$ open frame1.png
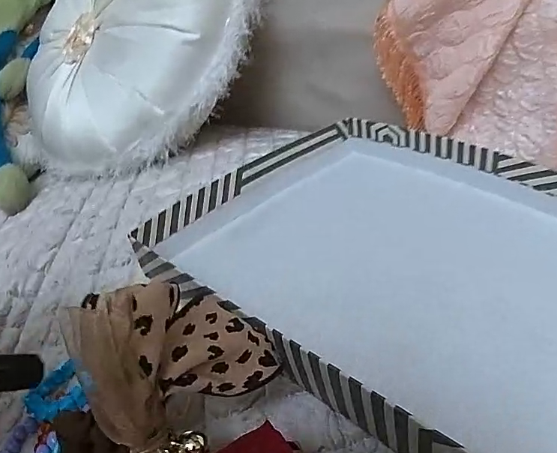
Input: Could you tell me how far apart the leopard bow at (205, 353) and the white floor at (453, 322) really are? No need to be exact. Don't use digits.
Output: thirteen centimetres
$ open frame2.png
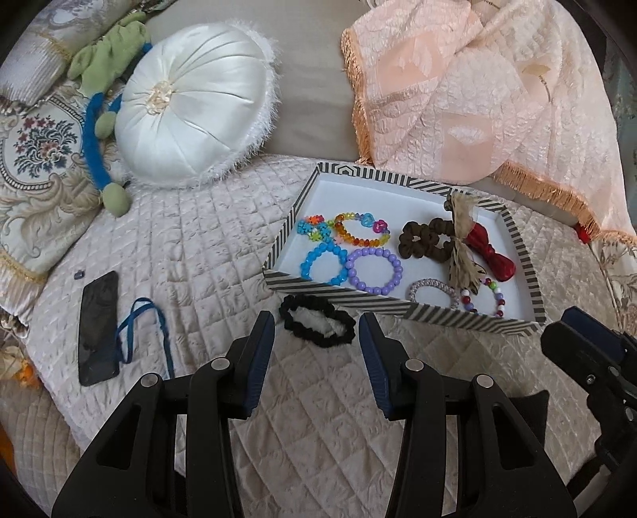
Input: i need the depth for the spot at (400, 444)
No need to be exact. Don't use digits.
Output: fifteen centimetres
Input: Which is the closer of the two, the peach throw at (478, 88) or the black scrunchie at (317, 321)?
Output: the black scrunchie
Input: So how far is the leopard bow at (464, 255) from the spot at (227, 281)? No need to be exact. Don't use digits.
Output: twenty-eight centimetres
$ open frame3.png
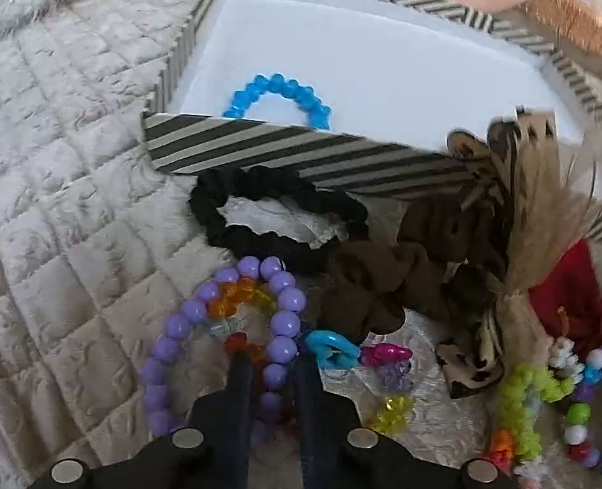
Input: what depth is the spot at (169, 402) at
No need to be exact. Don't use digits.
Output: twelve centimetres
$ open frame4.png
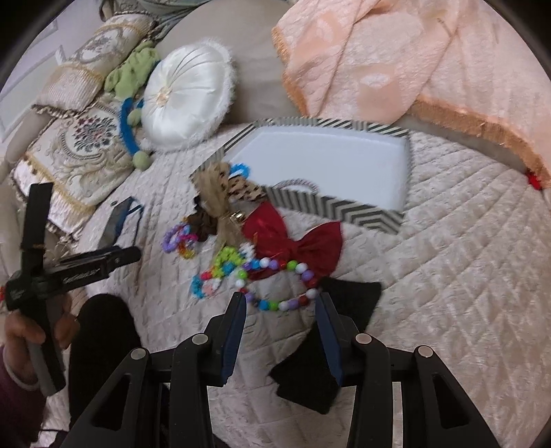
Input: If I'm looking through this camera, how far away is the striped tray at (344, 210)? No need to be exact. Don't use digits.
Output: twenty-two centimetres
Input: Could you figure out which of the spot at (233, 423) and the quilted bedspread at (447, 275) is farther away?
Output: the quilted bedspread at (447, 275)
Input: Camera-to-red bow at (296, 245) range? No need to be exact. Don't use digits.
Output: twenty-one centimetres
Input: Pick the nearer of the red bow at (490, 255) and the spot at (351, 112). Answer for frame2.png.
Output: the red bow at (490, 255)
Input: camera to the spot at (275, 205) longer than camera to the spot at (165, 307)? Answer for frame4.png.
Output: yes
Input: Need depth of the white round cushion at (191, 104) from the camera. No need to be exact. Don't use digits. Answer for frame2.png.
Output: thirty-two centimetres
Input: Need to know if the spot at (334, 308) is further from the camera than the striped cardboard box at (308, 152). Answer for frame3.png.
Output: no
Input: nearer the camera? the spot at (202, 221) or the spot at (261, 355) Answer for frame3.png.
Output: the spot at (261, 355)
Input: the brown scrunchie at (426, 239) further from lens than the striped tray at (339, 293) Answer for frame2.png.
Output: yes
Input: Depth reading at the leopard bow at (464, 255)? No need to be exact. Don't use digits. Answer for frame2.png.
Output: twenty-five centimetres
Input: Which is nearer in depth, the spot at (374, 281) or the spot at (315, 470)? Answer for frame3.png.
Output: the spot at (315, 470)
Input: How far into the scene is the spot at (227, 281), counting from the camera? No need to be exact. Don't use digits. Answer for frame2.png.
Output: twenty-seven centimetres
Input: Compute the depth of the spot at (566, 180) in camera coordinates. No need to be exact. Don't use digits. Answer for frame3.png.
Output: nine centimetres
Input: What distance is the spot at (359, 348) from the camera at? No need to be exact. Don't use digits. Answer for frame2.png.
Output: twenty-two centimetres
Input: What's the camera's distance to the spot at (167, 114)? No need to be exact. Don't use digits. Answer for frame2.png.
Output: thirty-three centimetres
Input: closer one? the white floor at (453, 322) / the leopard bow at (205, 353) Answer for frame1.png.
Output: the leopard bow
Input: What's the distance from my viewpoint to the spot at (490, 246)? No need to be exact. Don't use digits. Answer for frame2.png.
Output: twenty-eight centimetres
